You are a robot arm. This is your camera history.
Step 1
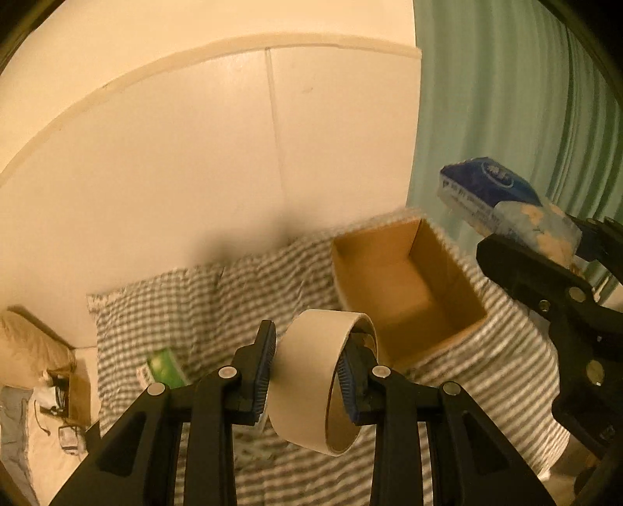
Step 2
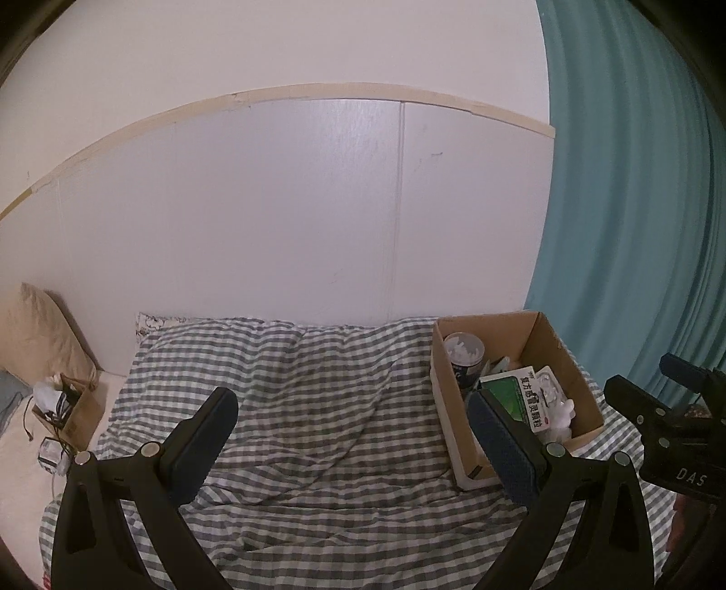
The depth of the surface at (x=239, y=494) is 26.0 cm.
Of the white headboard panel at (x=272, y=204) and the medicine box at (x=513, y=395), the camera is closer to the medicine box.
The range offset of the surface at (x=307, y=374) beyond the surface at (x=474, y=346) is 7.7 cm.
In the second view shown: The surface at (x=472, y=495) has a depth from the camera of 25.2 cm.
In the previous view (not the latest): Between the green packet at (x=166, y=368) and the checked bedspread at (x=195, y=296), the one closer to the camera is the green packet.
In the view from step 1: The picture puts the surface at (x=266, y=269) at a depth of 48.1 cm.
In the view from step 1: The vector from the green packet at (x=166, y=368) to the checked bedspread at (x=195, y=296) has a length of 16.6 cm.
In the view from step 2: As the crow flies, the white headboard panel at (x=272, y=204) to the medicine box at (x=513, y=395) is 44.3 cm.
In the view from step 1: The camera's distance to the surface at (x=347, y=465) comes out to 21.3 cm.
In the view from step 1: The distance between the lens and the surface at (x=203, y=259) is 49.7 cm.
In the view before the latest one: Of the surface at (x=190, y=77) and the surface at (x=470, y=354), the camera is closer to the surface at (x=190, y=77).
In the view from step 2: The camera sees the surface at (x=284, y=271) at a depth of 48.5 cm.
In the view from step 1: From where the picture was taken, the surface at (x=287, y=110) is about 34.9 cm away.
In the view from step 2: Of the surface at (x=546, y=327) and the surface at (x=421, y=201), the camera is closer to the surface at (x=546, y=327).
